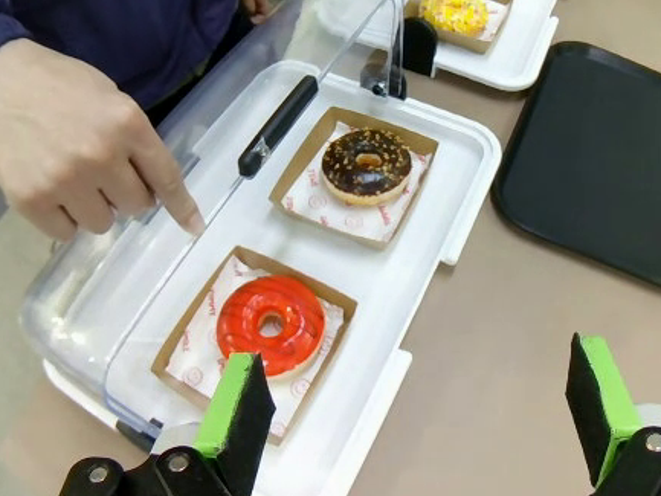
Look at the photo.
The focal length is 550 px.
When packing a bag, which of the chocolate donut at (x=367, y=164) or the black tray at (x=608, y=174) is the less bulky item to fit in? The chocolate donut
If objects were handed over in order from the top of the image to the bottom, which of the red glazed donut at (x=278, y=298) or the chocolate donut at (x=367, y=164) would be handed over last? The red glazed donut
Would the black tray at (x=608, y=174) slide through a gap that the chocolate donut at (x=367, y=164) only barely fits through? No
